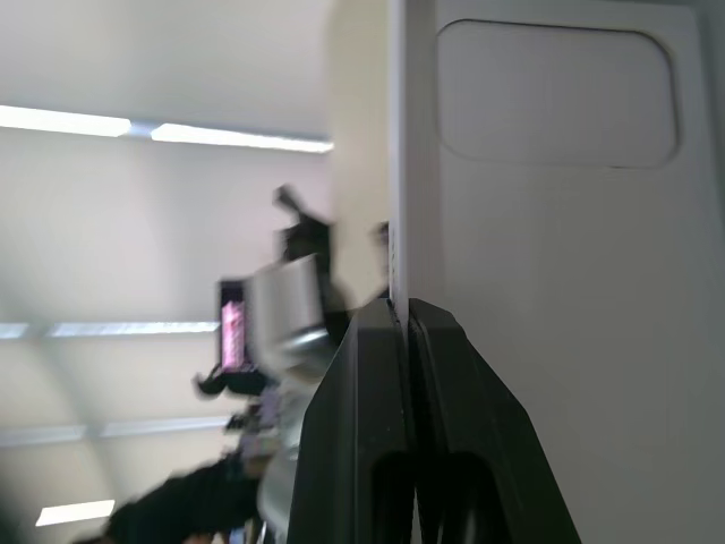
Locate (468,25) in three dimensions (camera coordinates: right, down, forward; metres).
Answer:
(0.031, -0.069, 0.125)

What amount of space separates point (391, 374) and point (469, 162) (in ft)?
0.238

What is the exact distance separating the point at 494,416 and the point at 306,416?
0.027m

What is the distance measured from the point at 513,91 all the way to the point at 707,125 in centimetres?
6.0

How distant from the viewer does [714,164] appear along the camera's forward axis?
0.127 m

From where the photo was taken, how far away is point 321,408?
6.5 cm

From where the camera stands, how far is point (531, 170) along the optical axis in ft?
0.394

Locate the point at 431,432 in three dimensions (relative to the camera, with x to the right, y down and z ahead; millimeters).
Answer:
(10, 23, 63)

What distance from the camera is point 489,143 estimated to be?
0.120m

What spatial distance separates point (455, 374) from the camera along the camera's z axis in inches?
2.69

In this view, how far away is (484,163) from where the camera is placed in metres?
0.120

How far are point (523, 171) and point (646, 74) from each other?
0.051 m

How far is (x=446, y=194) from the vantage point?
11.7 cm

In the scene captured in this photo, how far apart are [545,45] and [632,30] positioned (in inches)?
1.17

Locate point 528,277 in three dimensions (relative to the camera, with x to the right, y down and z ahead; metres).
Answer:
(0.045, 0.001, 0.116)

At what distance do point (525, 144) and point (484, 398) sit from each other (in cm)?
8.2

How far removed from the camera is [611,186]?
122 mm

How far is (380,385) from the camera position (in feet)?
0.217
